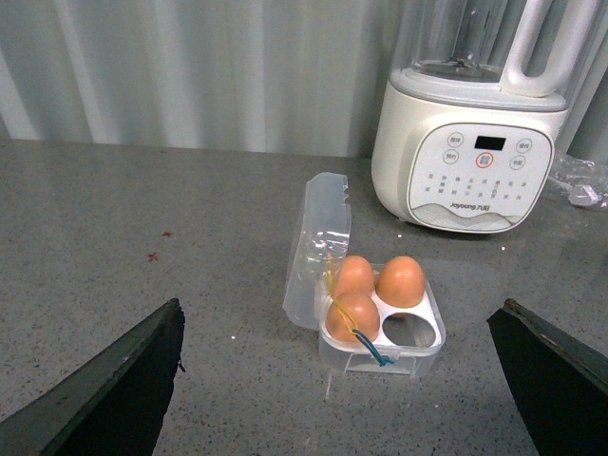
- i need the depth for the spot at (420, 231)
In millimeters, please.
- That's 500 millimeters.
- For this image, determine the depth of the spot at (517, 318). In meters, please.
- Depth: 0.089 meters.
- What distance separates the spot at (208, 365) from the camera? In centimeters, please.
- 30.3 centimeters.
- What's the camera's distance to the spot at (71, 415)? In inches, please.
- 2.4 inches.
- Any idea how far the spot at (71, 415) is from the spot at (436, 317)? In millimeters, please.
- About 284 millimeters, straight-line.
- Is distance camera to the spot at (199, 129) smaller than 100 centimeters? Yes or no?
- Yes
